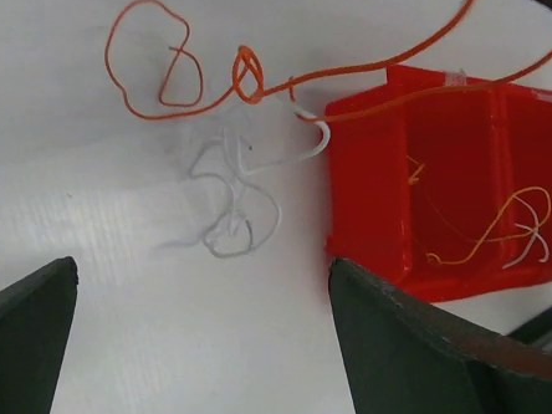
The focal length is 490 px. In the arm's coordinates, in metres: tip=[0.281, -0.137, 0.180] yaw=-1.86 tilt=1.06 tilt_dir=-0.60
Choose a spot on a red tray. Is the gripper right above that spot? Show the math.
Red tray: at (504, 139)
Spot straight below the gripper: (69, 264)
Offset right in the image ≈ 0.317 m
Offset up in the image ≈ 0.098 m
Image right, in the arm's axes = (cos(yaw), sin(yaw)) = (cos(-1.86), sin(-1.86)) = (-0.285, -0.958)
Image up, in the arm's axes = (-sin(yaw), cos(yaw)) = (0.958, -0.285)
Move = offset right × image right + offset up × image up = 0.317 × (-0.285, -0.958) + 0.098 × (0.958, -0.285) = (0.004, -0.332) m
New position = tip + move = (0.281, -0.137) + (0.004, -0.332) = (0.285, -0.469) m
Length of the move = √(0.004² + (-0.332)²) = 0.332 m
Lined up (within 0.02 m)? 0.332 ≥ 0.02, so no
